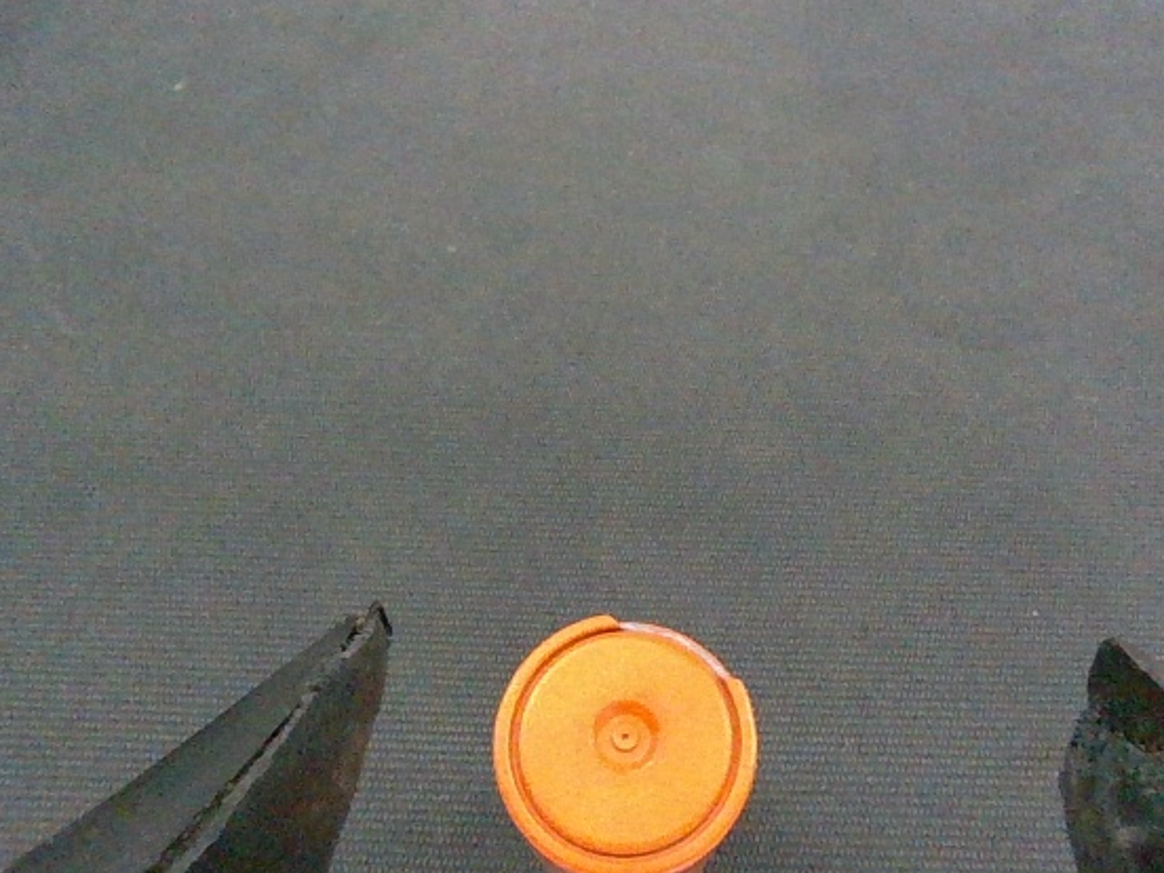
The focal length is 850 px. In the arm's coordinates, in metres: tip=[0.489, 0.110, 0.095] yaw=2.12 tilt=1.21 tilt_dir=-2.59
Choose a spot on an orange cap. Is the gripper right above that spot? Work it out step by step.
Orange cap: pixel (627, 766)
Spot straight below the gripper: (687, 781)
Gap right in the picture ≈ -0.010 m
Gap up in the picture ≈ 0.003 m
Picture right, in the arm's axes = (cos(yaw), sin(yaw)) = (cos(2.12), sin(2.12)) = (-0.522, 0.853)
Picture up, in the arm's axes = (-sin(yaw), cos(yaw)) = (-0.853, -0.522)
Move = gap right × picture right + gap up × picture up = -0.010 × (-0.522, 0.853) + 0.003 × (-0.853, -0.522) = (0.003, -0.010) m
Target = tip + move = (0.489, 0.110) + (0.003, -0.010) = (0.492, 0.100) m
Length of the move = √(0.003² + (-0.010)²) = 0.010 m
Lined up (within 0.02 m)? 0.010 < 0.02, so yes
